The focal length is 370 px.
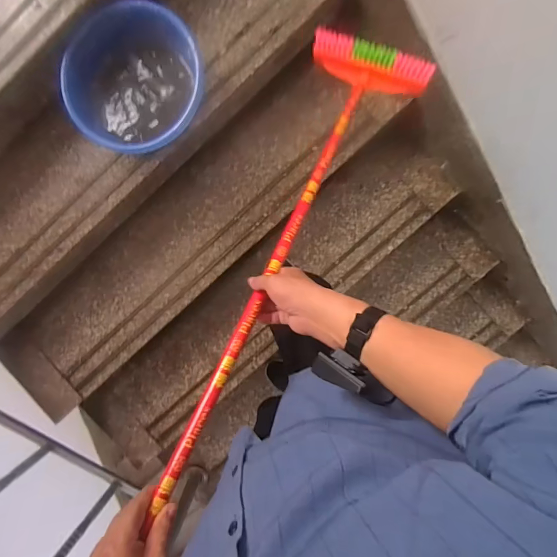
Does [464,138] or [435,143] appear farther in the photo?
[435,143]

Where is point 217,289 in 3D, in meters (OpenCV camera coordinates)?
(-0.206, 0.036, 1.194)

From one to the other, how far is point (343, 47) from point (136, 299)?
817mm

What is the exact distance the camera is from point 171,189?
40.16 inches

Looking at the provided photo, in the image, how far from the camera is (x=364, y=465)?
31.7 centimetres

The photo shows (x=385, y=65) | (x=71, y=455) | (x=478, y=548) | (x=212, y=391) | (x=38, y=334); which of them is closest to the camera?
(x=478, y=548)

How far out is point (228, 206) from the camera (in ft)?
3.415

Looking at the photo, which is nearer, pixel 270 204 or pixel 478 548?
pixel 478 548

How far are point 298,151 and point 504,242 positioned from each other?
707 millimetres

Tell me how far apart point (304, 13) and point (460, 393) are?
901 millimetres

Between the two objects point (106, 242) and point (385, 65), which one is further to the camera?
point (106, 242)

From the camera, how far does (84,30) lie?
770 mm

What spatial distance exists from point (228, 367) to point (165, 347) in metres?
0.748

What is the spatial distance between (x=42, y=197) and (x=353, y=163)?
0.885m

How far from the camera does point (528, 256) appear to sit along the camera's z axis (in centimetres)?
113.8

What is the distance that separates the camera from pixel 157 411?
1173mm

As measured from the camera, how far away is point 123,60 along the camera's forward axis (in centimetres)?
83.7

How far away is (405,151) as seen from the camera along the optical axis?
3.773 ft

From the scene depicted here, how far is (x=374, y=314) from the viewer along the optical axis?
0.442 meters

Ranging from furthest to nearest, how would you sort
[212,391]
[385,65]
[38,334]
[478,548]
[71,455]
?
[38,334]
[71,455]
[385,65]
[212,391]
[478,548]

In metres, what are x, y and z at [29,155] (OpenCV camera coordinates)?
(-0.617, -0.303, 0.863)

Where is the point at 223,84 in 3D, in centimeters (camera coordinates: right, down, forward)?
(-13.6, -46.3, 87.8)

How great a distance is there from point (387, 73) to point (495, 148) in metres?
0.480
